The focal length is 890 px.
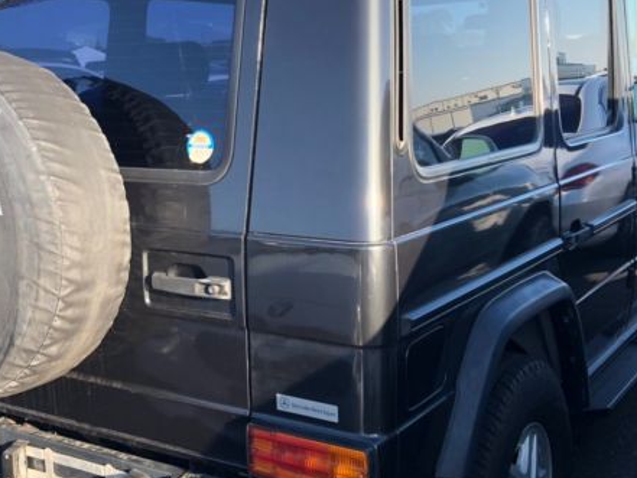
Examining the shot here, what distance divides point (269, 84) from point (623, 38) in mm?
2267

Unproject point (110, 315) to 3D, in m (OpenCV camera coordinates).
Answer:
(-0.53, 0.20, 2.27)

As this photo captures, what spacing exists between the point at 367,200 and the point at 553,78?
1281 millimetres

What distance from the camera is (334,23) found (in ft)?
6.91

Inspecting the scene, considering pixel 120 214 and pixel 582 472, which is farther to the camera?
pixel 582 472

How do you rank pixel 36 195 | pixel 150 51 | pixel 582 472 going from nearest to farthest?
pixel 36 195 → pixel 150 51 → pixel 582 472

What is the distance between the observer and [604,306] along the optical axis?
366 cm

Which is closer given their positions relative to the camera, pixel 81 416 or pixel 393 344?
pixel 393 344

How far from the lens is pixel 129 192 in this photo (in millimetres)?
2385

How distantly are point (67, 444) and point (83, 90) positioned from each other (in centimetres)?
104

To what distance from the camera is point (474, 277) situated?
2526mm

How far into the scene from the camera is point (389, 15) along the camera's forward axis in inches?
84.0

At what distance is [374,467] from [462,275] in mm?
630

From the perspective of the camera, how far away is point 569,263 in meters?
3.17

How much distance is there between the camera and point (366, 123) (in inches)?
81.7

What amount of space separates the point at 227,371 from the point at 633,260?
7.67ft

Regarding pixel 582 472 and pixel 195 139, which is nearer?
pixel 195 139

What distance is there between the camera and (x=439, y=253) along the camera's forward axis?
2.33 metres

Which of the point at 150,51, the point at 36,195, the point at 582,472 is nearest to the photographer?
the point at 36,195

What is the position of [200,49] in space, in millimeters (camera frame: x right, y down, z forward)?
(-316, -505, 2357)

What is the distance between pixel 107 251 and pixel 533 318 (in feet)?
4.58

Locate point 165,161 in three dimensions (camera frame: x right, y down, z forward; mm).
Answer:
(-410, -209, 2365)

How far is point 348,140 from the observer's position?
2.07m
